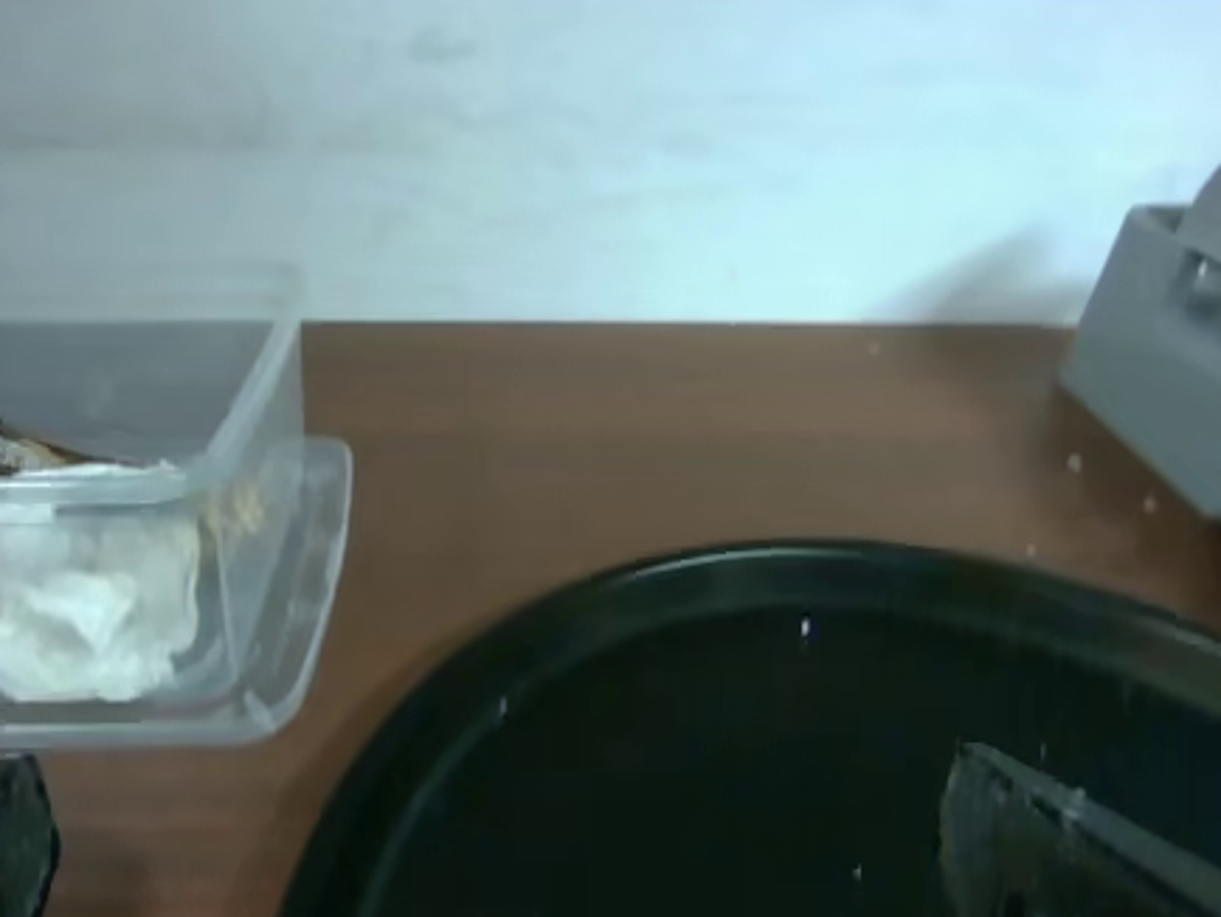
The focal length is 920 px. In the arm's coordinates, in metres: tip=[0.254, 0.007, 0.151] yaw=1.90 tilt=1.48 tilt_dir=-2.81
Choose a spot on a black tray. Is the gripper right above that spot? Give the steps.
Black tray: pixel (634, 808)
Going straight down, the gripper lands: below the image
Offset right in the image ≈ 0.041 m
Offset up in the image ≈ 0.126 m
Image right, in the arm's axes = (cos(yaw), sin(yaw)) = (cos(1.90), sin(1.90)) = (-0.323, 0.946)
Image up, in the arm's axes = (-sin(yaw), cos(yaw)) = (-0.946, -0.323)
Move = offset right * image right + offset up * image up = 0.041 * (-0.323, 0.946) + 0.126 * (-0.946, -0.323) = (-0.132, -0.002) m
New position = tip + move = (0.254, 0.007) + (-0.132, -0.002) = (0.122, 0.005) m
Distance to move = sqrt((-0.132)^2 + (-0.002)^2) = 0.132 m
Lined up (within 0.02 m)? 0.132 >= 0.02, so no
